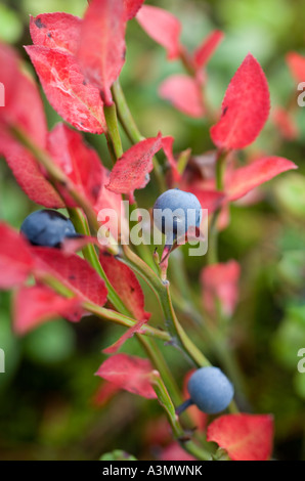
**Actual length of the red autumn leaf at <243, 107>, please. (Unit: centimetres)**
1.5

